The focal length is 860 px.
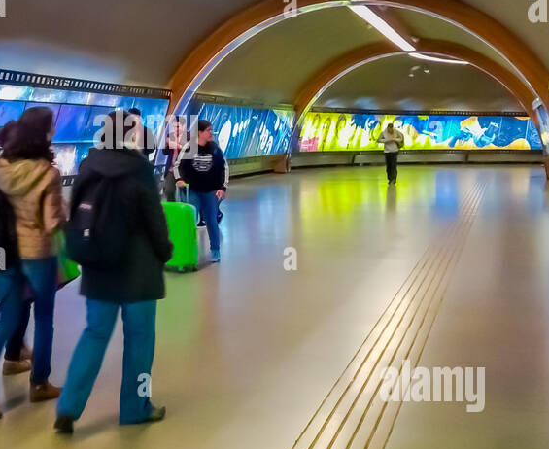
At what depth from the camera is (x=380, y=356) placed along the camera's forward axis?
703 cm

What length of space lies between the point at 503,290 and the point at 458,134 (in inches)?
1356

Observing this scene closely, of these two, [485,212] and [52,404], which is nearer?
[52,404]

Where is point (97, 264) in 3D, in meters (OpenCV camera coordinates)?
(-0.99, 0.23, 4.77)

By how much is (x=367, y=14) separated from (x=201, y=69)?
4703mm

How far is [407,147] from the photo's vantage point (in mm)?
44103

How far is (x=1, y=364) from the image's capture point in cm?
621

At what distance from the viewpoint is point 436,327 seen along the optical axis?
26.4ft

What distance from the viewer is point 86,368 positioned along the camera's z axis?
16.0ft

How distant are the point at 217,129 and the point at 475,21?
836 centimetres

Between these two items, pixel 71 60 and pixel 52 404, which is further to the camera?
pixel 71 60

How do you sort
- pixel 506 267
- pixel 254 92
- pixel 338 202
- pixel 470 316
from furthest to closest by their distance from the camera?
pixel 254 92
pixel 338 202
pixel 506 267
pixel 470 316

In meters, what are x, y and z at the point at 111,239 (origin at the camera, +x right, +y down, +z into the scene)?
(-0.91, 0.08, 4.71)

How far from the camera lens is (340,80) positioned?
3702 cm

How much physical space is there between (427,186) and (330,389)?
22.0 metres

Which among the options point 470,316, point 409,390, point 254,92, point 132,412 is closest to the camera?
point 132,412

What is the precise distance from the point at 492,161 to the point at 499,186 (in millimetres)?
17683

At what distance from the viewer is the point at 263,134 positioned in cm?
3132

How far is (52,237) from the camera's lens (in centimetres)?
518

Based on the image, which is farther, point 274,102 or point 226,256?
point 274,102

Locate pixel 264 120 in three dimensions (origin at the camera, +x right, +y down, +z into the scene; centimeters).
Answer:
(-37, -372, 3070)

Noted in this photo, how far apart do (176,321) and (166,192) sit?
7284mm

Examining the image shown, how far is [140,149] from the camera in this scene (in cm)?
506
